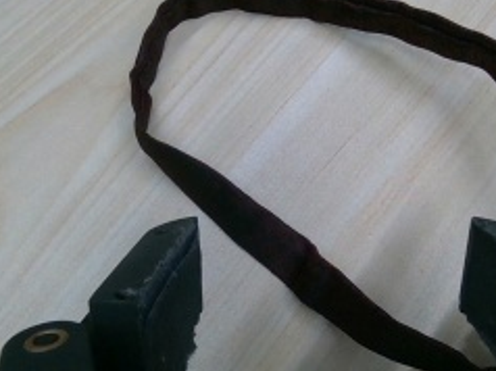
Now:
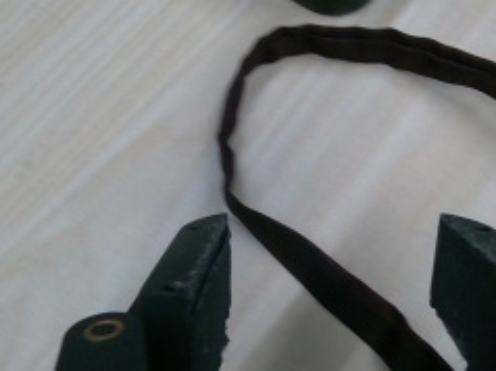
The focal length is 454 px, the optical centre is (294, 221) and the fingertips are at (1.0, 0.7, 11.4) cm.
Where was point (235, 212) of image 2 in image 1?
[150, 153]
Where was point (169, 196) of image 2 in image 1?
[85, 141]
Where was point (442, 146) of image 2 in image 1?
[361, 91]
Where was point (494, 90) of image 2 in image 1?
[408, 33]
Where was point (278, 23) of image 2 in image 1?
out of view
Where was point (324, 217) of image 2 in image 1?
[241, 157]
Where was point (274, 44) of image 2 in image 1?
out of view
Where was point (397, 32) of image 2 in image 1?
out of view
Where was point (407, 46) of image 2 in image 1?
out of view
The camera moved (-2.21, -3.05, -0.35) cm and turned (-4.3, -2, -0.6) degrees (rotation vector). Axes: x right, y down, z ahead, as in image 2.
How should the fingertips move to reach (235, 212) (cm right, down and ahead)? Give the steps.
Same point in image 1: (150, 153)
Lens distortion: small
With the camera's turn undone = (150, 153) rotated by (4.3, 2, 0.6) degrees = (166, 117)
Parallax in y = 117 − 212 = -95 px
Pixels from centre = 117 − 221 = -104 px
Depth = (focal length × move down − pixels from centre × move ahead) / parallax = (454 × (-3.05) − (-104) × (-0.35)) / (-95) = (-1384.7 − 36.4) / (-95) = -1421.1 / (-95) = 15.0 cm
Right of the camera = (x − centre x) × depth / focal length = (235 − 294) × 15.0 / 454 = -1.9 cm
Down from the camera = (y − centre y) × depth / focal length = (212 − 221) × 15.0 / 454 = -0.3 cm
From the fingertips = (right, down, depth) − fingertips = (-1.9, -0.3, 15.0) − (1.0, 0.7, 11.4) = (-2.9, -1.0, 3.6) cm
Would closing now pinch that exact spot? no
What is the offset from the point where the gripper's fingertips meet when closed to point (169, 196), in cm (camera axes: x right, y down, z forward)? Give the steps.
Same point in image 1: (85, 141)
Lens distortion: small
With the camera's turn undone = (85, 141) rotated by (4.3, 2, 0.6) degrees = (102, 105)
Parallax in y = 105 − 196 = -91 px
Pixels from centre = 105 − 221 = -116 px
Depth = (focal length × move down − pixels from centre × move ahead) / parallax = (454 × (-3.05) − (-116) × (-0.35)) / (-91) = (-1384.7 − 40.6) / (-91) = -1425.3 / (-91) = 15.7 cm
Right of the camera = (x − centre x) × depth / focal length = (169 − 294) × 15.7 / 454 = -4.3 cm
Down from the camera = (y − centre y) × depth / focal length = (196 − 221) × 15.7 / 454 = -0.9 cm
From the fingertips = (right, down, depth) − fingertips = (-4.3, -0.9, 15.7) − (1.0, 0.7, 11.4) = (-5.3, -1.6, 4.3) cm
Would closing now pinch that exact spot? no
